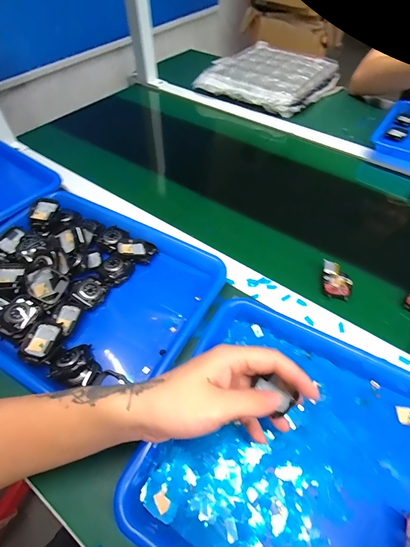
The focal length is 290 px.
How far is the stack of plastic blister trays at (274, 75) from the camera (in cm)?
77.7
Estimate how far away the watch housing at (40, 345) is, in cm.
33.2
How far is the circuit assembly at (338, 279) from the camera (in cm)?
40.6
